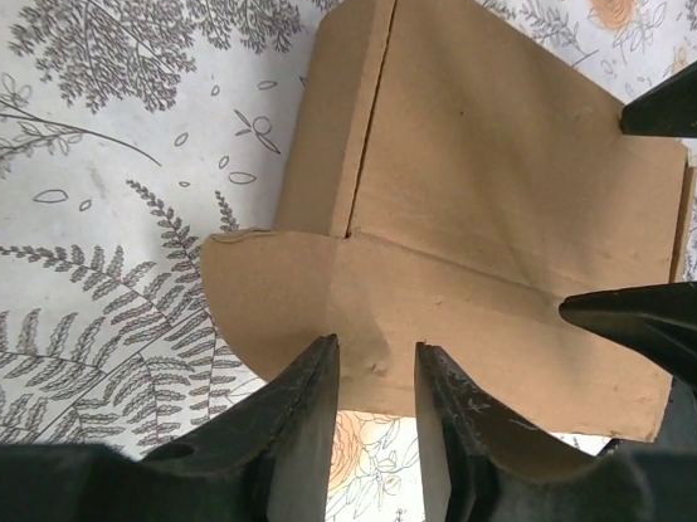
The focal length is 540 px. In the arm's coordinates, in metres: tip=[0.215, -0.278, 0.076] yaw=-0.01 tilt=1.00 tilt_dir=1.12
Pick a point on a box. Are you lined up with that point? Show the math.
Box: at (476, 206)
Where the gripper would land if lowered vertically: (353, 352)
Error right in the image ≈ 0.046 m
Error up in the image ≈ 0.045 m
Image right, in the arm's axes = (cos(yaw), sin(yaw)) = (cos(-0.01), sin(-0.01)) = (1.000, -0.010)
Image up, in the arm's axes = (-sin(yaw), cos(yaw)) = (0.010, 1.000)
Move = error right · image right + error up · image up = 0.046 · (1.000, -0.010) + 0.045 · (0.010, 1.000) = (0.046, 0.045) m
New position = tip + move = (0.215, -0.278) + (0.046, 0.045) = (0.261, -0.233) m
Length of the move = √(0.046² + 0.045²) = 0.064 m
Lined up (within 0.02 m)? 0.064 ≥ 0.02, so no
